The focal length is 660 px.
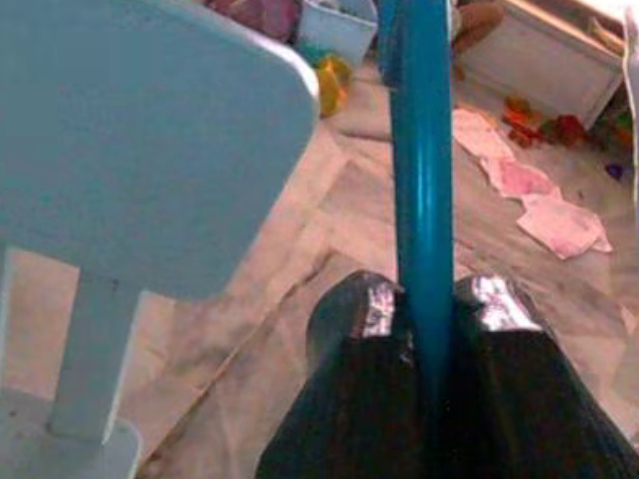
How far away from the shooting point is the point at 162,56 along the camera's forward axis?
38.4cm

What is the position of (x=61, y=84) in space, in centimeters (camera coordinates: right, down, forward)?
(-15.0, -9.0, 39.5)

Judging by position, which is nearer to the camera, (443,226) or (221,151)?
(443,226)

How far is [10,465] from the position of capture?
50.3cm

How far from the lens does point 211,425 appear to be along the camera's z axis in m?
0.948

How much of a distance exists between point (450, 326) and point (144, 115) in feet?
1.151

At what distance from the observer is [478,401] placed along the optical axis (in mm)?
67

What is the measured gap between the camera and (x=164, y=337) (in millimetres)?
1024

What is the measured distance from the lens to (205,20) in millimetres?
382

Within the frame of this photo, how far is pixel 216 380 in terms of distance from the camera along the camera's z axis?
39.39 inches

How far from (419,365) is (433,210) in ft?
0.064

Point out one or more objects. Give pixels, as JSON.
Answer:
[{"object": "hanger", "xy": [415, 120]}]

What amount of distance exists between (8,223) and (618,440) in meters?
0.443

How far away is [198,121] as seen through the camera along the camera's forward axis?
0.398 m

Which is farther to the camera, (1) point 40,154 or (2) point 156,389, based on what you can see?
(2) point 156,389

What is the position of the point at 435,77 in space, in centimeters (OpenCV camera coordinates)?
(1.4, -2.0, 8.1)

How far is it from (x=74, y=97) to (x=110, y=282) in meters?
0.129

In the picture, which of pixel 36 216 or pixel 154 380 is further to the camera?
pixel 154 380
